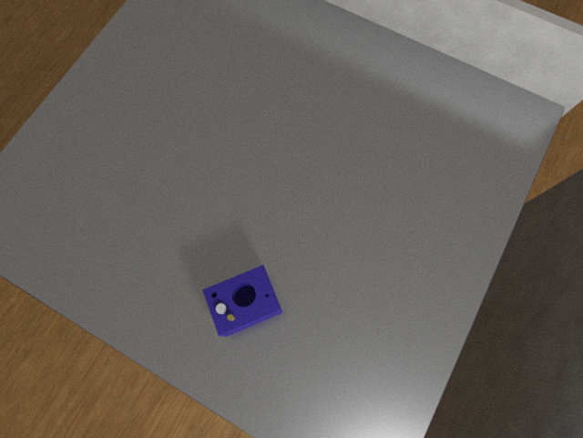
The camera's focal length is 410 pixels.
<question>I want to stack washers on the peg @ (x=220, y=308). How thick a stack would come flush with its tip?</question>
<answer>0.007m</answer>
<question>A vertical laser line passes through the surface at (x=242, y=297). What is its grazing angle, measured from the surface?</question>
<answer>90°</answer>
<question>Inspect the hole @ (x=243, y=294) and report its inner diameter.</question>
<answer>0.038m</answer>
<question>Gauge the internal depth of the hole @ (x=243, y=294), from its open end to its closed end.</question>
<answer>0.038m</answer>
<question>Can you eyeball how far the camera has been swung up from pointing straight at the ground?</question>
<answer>16°</answer>
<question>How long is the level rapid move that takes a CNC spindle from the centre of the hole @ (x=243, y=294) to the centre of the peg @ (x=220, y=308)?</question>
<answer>0.041m</answer>
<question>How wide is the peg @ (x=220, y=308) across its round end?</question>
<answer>0.015m</answer>
